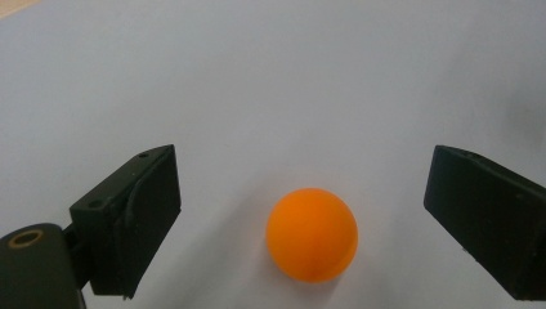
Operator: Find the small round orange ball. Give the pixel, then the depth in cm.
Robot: (312, 234), 10.9 cm
